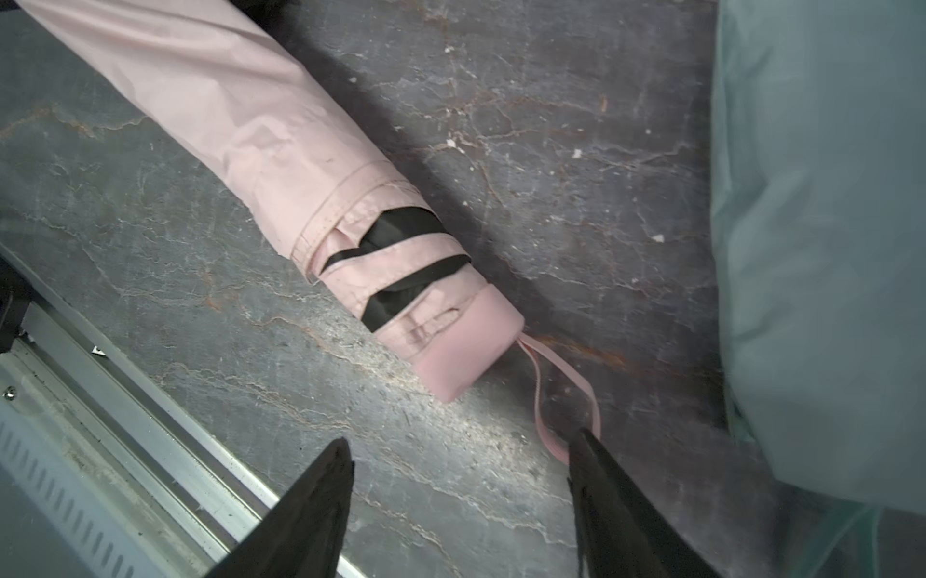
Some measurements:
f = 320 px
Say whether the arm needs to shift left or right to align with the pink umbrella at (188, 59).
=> Left
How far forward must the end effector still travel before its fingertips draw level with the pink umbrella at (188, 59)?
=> ~11.2 cm
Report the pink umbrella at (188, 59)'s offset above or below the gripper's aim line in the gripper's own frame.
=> 10.6 cm up
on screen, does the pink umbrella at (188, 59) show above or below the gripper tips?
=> Above
